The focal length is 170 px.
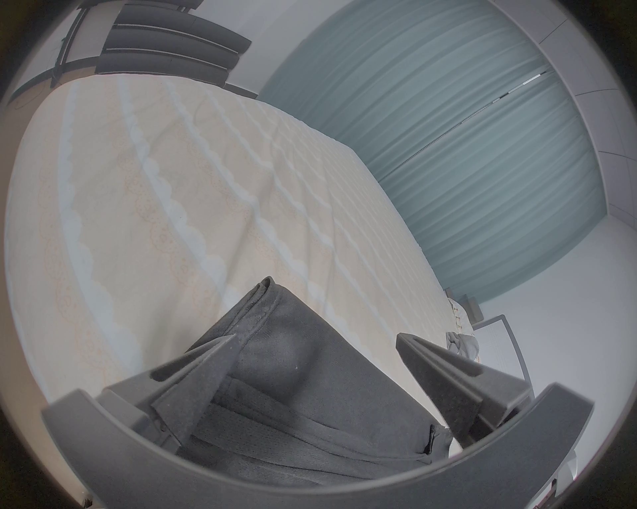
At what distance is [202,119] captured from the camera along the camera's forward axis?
169mm

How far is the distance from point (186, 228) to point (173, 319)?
0.068 meters

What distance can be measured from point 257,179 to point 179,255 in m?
0.138

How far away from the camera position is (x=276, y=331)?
11.4 centimetres

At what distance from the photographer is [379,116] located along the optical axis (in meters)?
1.168

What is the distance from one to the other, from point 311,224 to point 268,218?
73 mm

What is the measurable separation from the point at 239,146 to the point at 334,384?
0.994 feet

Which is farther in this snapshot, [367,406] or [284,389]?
[367,406]

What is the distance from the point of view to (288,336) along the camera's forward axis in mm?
119

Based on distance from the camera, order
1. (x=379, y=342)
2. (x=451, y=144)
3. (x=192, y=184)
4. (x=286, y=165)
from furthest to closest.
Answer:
(x=451, y=144) > (x=286, y=165) > (x=379, y=342) > (x=192, y=184)

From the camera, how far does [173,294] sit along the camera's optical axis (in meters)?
0.087

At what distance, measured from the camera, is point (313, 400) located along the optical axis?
107mm

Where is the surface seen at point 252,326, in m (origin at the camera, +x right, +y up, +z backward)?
(-0.043, -0.047, -0.104)

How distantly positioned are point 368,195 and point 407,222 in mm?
1045

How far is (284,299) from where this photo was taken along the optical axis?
134mm

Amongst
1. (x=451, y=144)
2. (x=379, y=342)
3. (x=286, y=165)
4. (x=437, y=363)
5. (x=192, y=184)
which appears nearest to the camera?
(x=437, y=363)

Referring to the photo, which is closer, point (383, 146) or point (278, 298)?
point (278, 298)

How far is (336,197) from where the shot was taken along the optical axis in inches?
14.37

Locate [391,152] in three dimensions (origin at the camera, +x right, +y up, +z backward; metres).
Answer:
(0.628, 0.876, -1.267)

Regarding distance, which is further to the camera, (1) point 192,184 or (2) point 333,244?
(2) point 333,244

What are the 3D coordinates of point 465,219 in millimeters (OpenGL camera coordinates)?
(1309, 313, -1218)

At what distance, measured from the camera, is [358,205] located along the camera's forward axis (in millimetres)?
457

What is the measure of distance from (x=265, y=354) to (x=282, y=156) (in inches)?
11.91
